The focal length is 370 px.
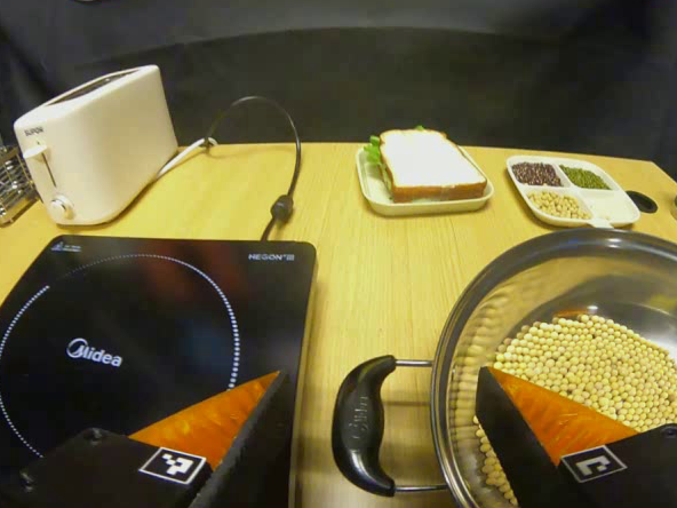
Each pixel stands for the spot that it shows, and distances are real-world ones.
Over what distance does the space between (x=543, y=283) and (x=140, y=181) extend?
1.489 feet

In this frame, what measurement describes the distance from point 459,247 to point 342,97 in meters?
0.368

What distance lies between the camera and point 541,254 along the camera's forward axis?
0.679 ft

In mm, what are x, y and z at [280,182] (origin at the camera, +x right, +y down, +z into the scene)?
(-71, -97, 431)

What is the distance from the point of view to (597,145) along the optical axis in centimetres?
54.5

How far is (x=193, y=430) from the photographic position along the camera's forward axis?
0.100 meters

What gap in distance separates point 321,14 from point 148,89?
0.285 meters

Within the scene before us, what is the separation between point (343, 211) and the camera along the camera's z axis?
1.240 feet

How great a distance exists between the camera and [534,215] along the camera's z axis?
1.156 ft

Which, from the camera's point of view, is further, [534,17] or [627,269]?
[534,17]

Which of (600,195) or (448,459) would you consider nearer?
(448,459)

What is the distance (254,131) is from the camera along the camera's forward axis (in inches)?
22.66

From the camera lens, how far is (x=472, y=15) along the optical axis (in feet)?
1.376

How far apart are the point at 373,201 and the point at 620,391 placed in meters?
0.291

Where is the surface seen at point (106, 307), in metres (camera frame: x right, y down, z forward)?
(-0.164, 0.045, 0.217)

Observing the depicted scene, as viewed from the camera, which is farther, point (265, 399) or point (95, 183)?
point (95, 183)

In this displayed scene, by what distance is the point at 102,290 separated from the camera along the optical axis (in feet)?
0.756
